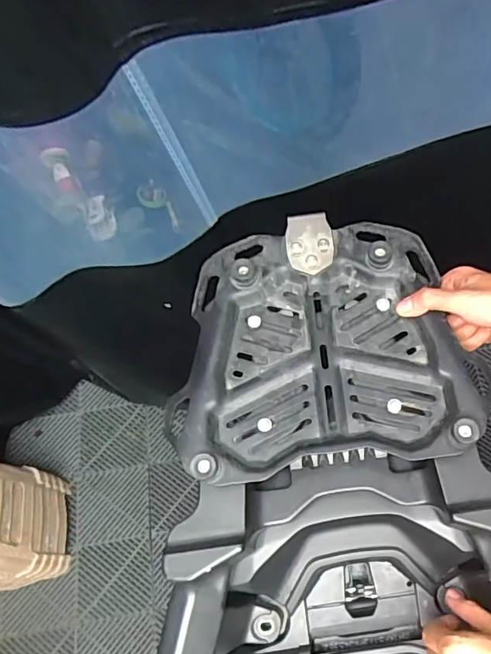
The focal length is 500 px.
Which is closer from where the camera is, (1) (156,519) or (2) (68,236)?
(2) (68,236)

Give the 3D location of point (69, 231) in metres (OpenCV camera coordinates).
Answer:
(-0.247, -0.120, 0.887)

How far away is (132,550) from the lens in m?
1.354

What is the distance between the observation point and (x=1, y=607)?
1.350m

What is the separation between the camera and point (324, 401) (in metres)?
0.452

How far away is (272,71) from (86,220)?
1.098 m

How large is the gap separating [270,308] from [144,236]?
1.352m

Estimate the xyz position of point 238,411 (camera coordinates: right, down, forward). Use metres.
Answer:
(0.000, 0.087, 0.465)

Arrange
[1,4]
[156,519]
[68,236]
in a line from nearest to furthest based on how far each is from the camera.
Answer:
[1,4] < [68,236] < [156,519]

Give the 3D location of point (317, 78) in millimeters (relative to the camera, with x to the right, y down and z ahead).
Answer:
(115, -318, 755)

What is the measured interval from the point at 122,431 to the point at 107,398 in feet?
0.375

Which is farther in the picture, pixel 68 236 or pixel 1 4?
pixel 68 236

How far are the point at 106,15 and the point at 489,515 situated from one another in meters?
0.678

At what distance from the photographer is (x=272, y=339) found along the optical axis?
49.2 centimetres

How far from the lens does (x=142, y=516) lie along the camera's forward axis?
4.575ft

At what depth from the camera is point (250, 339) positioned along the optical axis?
1.635 feet

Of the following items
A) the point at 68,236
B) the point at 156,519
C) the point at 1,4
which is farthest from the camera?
the point at 156,519

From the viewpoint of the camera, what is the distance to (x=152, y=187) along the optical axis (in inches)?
71.25

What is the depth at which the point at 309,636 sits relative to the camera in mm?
437

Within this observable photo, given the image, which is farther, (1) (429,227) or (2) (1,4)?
(1) (429,227)

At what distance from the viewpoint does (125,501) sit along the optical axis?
1.434m

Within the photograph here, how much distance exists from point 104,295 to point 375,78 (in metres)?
0.582

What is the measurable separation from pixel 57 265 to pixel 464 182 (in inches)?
27.64
